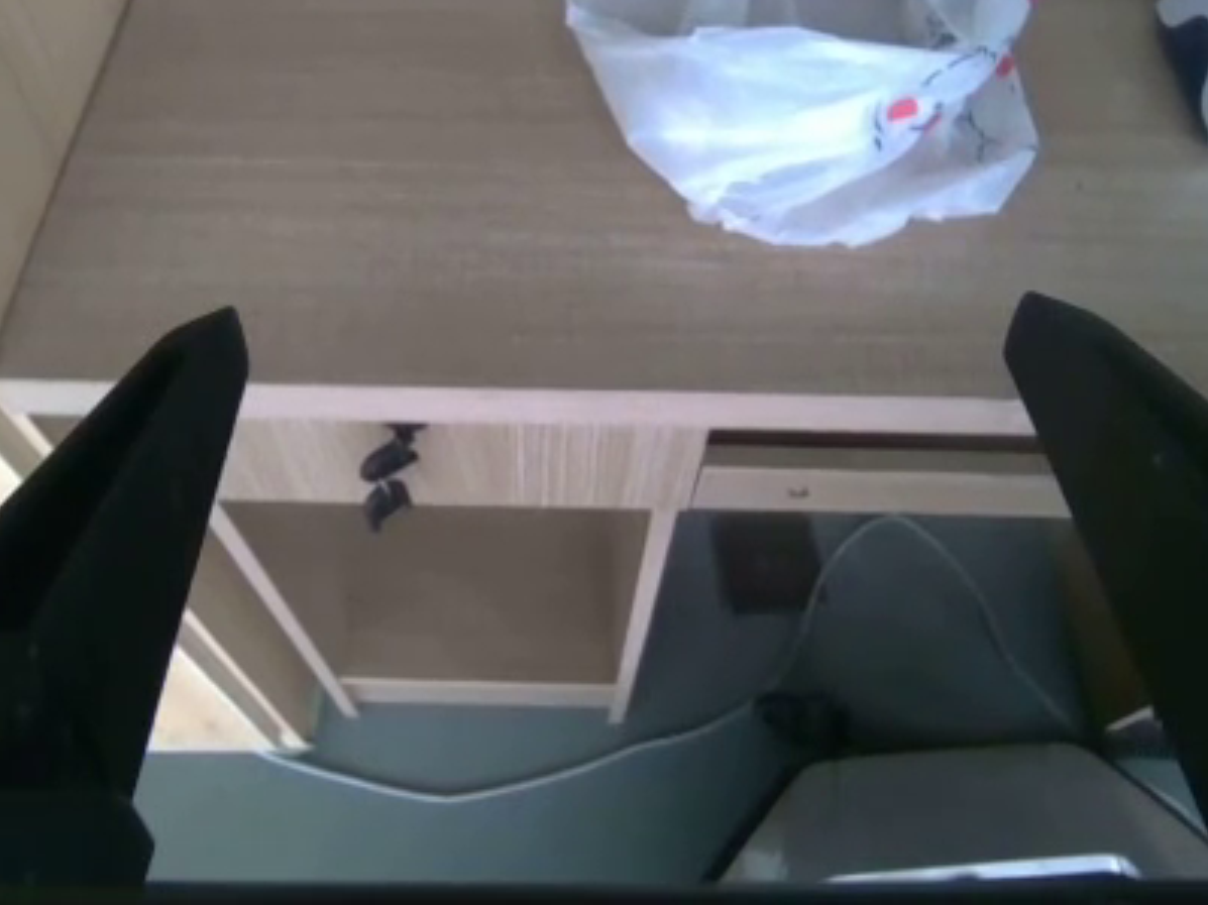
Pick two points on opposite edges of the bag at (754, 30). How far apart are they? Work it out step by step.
True size ≈ 20.9 cm
Edges: (573, 30), (1018, 30)
Apparent size = 1018 - 573 = 445 px
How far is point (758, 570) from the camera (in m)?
1.135
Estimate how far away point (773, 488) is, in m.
0.542
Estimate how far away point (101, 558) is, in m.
0.089
